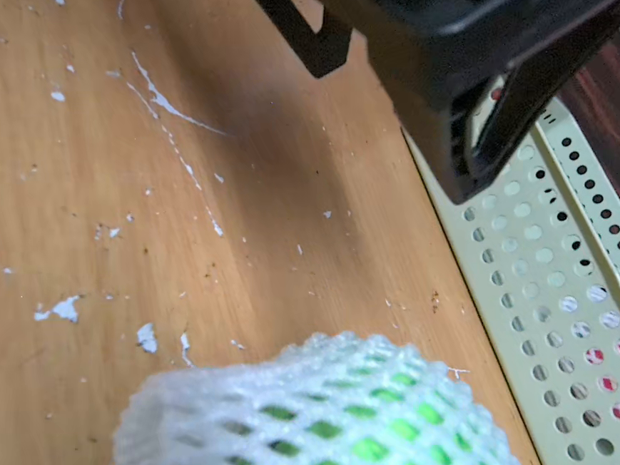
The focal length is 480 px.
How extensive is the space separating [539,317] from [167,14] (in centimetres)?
27.1

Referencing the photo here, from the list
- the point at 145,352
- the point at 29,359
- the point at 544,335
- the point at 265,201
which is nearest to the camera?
the point at 29,359

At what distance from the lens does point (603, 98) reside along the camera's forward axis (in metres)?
0.537

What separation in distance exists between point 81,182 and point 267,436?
10.3cm

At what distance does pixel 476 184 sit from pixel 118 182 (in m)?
0.117

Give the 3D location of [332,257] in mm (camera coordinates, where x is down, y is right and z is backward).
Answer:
(12, 10, -241)

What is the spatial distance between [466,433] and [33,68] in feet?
0.550

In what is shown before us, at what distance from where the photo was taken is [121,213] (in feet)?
0.517

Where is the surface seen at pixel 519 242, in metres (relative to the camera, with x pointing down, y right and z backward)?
(0.007, 0.131, -0.324)

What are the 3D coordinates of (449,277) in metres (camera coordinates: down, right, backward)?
(0.030, 0.092, -0.335)

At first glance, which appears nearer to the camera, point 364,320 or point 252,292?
point 252,292

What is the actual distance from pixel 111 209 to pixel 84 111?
37 mm

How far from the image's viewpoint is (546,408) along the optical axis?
12.04 inches

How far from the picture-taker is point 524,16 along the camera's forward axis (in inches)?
3.47

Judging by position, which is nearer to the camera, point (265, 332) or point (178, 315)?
point (178, 315)

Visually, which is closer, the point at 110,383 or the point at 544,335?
the point at 110,383

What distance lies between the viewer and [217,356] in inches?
6.30

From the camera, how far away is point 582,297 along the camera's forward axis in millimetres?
298

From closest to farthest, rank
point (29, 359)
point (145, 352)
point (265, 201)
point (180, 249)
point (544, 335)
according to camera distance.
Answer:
point (29, 359) → point (145, 352) → point (180, 249) → point (265, 201) → point (544, 335)

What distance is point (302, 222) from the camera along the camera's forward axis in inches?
9.29

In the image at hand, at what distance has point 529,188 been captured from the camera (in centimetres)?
32.3

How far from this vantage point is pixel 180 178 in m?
0.187
